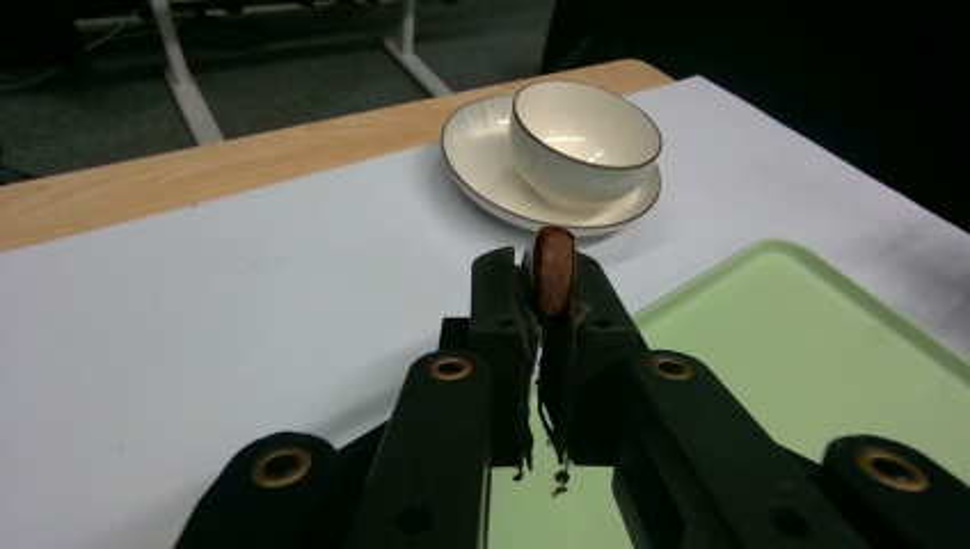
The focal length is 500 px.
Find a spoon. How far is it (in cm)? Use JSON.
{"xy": [554, 268], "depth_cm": 9.2}
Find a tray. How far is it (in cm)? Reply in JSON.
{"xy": [801, 344], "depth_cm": 34.4}
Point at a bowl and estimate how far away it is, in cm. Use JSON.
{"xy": [584, 138], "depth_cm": 41.0}
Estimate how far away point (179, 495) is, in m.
0.220
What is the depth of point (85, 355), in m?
0.256
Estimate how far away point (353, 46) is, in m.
1.856
